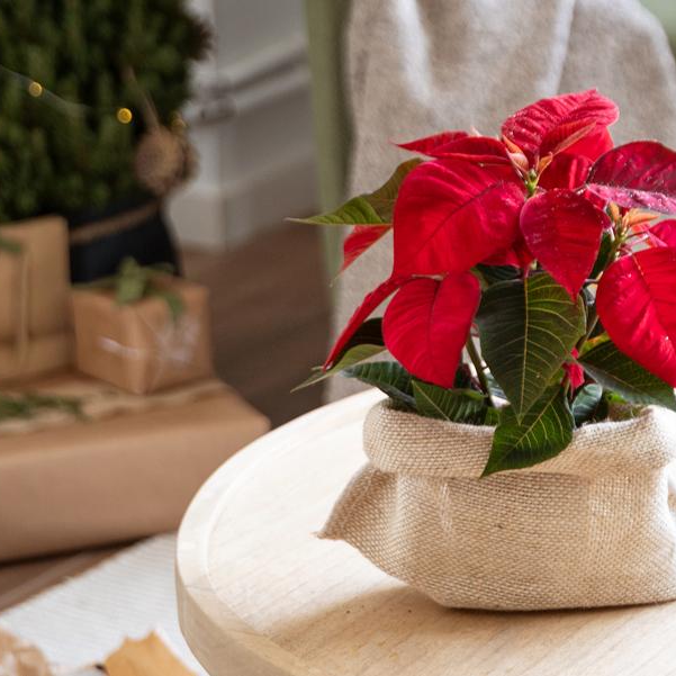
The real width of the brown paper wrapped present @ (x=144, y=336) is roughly 4.6 inches.
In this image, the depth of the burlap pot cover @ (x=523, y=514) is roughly 45.3 inches.
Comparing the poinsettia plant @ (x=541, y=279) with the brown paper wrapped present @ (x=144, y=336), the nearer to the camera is the poinsettia plant.
